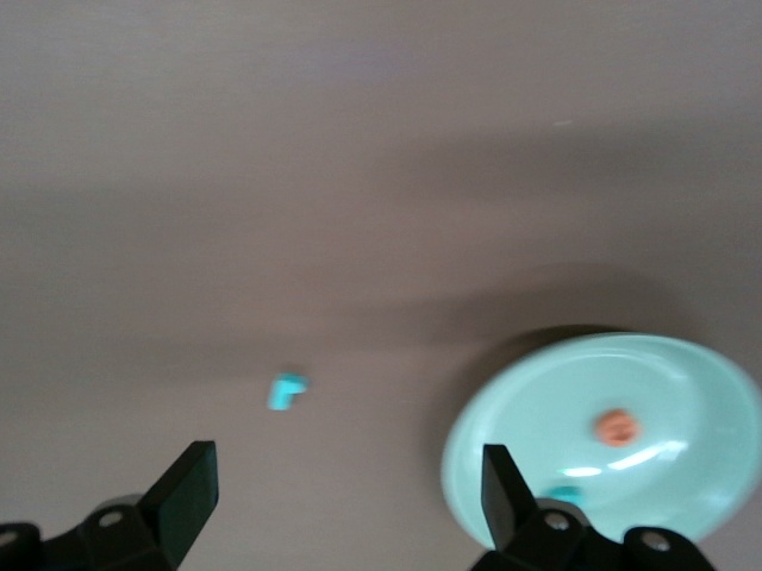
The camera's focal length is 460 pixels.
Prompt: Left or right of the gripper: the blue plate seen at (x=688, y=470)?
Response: right

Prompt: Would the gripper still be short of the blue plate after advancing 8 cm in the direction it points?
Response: Yes

